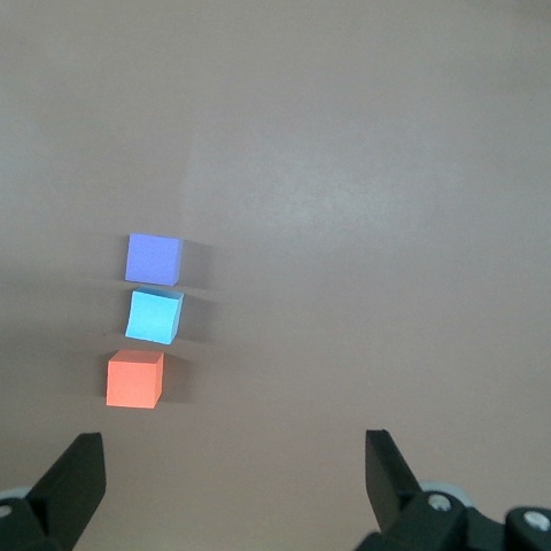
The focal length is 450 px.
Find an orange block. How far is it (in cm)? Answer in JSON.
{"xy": [136, 370], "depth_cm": 57.5}
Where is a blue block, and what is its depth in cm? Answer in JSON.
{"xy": [155, 307], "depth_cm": 56.8}
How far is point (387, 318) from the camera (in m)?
0.65
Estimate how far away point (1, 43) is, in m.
0.57
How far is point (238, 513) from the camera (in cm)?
66.9
